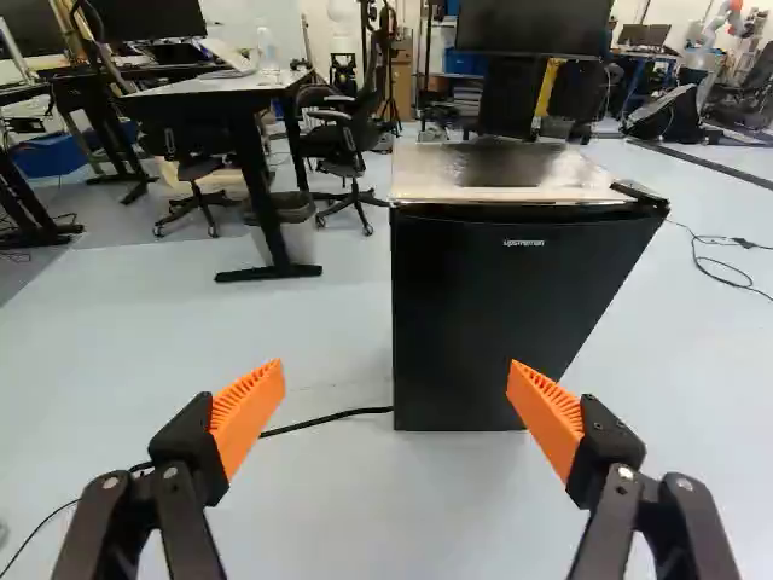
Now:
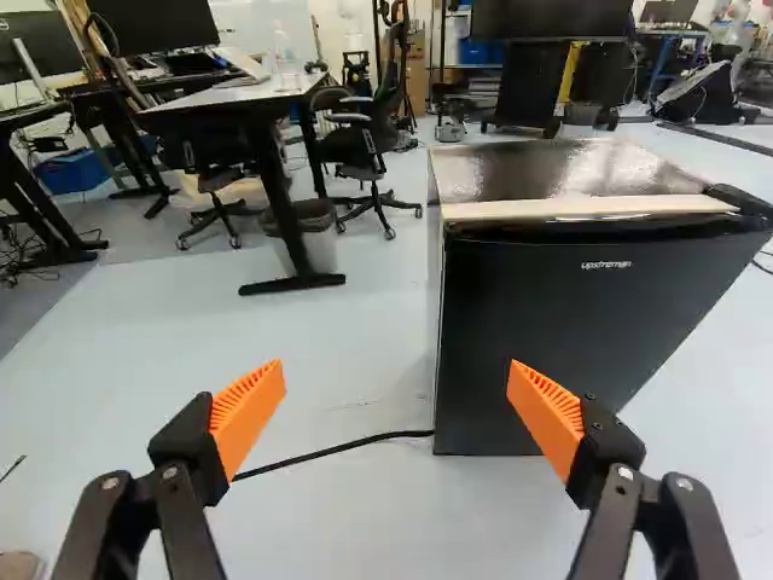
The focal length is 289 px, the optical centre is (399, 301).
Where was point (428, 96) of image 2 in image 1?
[414, 101]
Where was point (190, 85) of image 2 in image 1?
[174, 74]
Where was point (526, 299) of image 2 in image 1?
[463, 272]
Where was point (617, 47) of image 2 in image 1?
[592, 66]
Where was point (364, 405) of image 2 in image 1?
[331, 385]
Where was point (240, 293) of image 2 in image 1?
[216, 280]
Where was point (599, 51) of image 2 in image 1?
[575, 68]
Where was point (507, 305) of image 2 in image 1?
[448, 278]
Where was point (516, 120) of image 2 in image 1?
[495, 129]
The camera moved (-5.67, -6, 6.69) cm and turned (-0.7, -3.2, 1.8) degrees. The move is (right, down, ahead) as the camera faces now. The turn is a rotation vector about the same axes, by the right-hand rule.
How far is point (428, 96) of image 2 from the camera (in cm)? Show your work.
Same point in image 1: (414, 101)
Lens distortion: small
Corrected for the turn = (414, 101) rotated by (0.7, 3.2, -1.8) degrees = (424, 94)
Parallax in x = 424 - 428 = -4 px, too small to triangulate
Estimated depth ≈ 456.5 cm
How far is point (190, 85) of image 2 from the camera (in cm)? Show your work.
Same point in image 1: (174, 74)
Lens distortion: too large to triangulate
Estimated depth ≈ 150.3 cm
